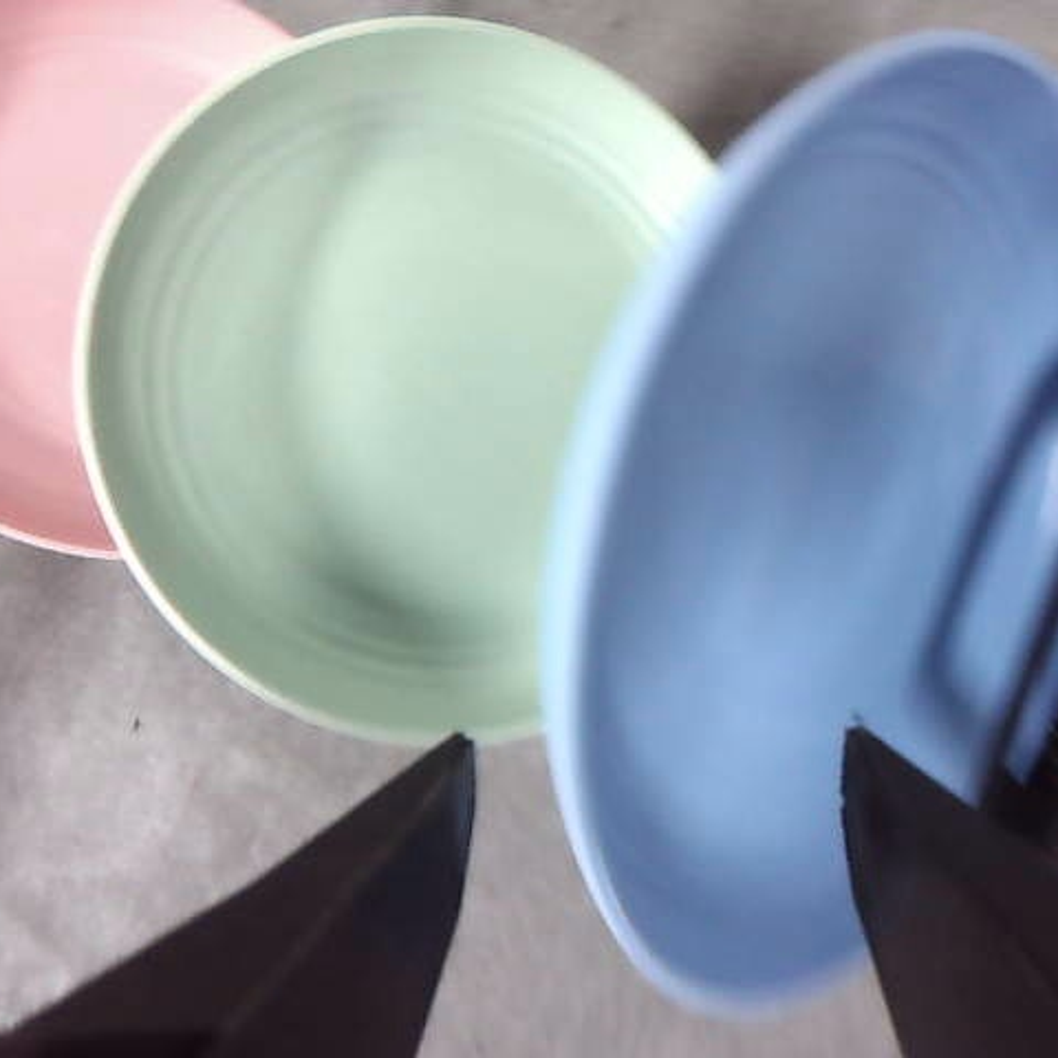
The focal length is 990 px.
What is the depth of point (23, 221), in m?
0.36
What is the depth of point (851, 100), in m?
0.17
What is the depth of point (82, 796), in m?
0.43
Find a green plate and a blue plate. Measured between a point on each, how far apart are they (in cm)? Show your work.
Green plate: pixel (349, 378), depth ≈ 29.6 cm
Blue plate: pixel (856, 530), depth ≈ 23.9 cm
Difference across the image ≈ 14.6 cm
Depth difference = 29.6 - 23.9 = 5.7 cm
Distance = √(difference across the image² + depth difference²) = √(14.6² + 5.7²) = 15.7 cm
